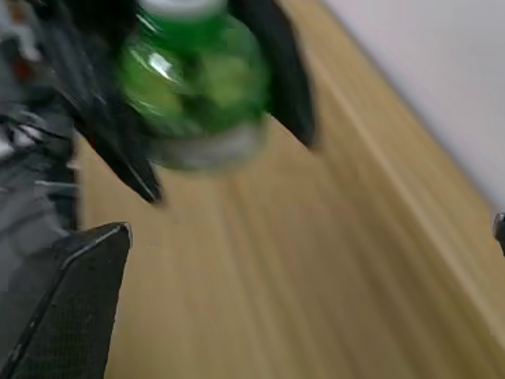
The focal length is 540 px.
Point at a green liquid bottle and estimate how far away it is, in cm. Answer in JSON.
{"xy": [193, 71], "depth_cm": 15.0}
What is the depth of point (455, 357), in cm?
33.7
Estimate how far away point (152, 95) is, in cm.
15.1
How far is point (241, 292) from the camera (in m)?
0.384
